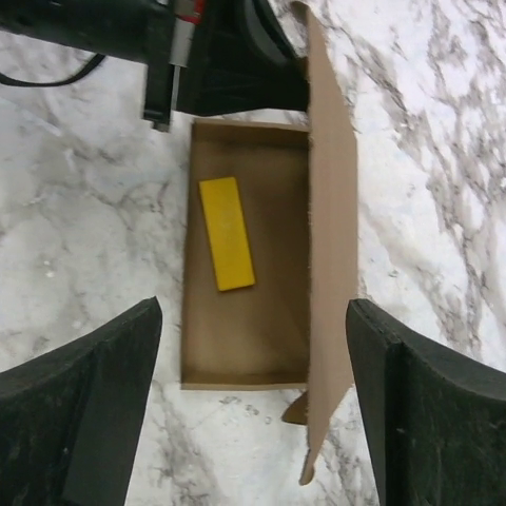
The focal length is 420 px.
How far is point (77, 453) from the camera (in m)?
0.08
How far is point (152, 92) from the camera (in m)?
0.20
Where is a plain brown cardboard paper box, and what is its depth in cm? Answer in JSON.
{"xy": [271, 334], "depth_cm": 34.2}
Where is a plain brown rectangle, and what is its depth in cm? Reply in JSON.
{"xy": [245, 337], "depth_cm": 33.7}
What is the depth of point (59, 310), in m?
0.31
